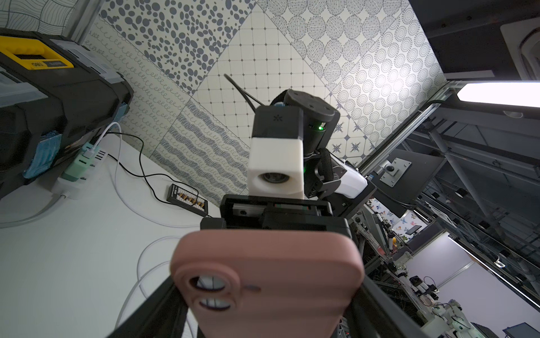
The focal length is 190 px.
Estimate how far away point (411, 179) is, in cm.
70.1
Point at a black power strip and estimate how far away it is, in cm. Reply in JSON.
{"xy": [180, 197], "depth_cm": 62.6}
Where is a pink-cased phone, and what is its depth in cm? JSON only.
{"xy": [261, 283], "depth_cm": 7.0}
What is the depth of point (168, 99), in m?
0.656
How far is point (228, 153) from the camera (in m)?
0.737
